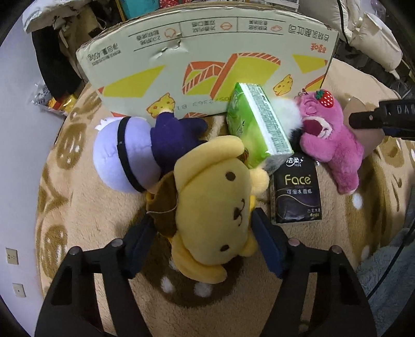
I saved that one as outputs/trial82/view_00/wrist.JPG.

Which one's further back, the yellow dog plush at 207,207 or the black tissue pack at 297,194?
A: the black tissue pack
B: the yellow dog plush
A
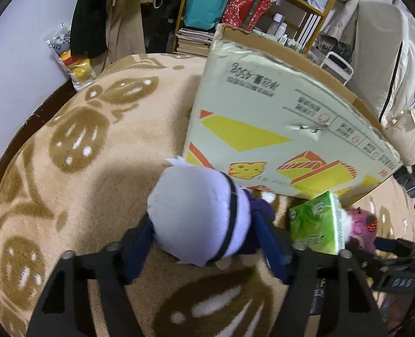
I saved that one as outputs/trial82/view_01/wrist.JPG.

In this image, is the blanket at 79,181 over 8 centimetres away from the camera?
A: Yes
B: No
A
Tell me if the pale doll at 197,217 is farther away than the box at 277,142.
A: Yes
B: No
B
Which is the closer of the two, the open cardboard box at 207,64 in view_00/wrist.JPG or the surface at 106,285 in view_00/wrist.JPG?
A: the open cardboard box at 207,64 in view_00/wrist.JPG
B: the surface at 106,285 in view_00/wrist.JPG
B
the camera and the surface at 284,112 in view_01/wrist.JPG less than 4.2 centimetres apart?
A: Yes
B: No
B
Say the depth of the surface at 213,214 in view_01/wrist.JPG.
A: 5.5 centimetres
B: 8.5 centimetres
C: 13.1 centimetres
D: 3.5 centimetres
B
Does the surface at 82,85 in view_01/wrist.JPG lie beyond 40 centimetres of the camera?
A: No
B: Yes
B
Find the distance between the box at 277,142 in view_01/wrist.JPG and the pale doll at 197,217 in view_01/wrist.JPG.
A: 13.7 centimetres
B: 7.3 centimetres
B
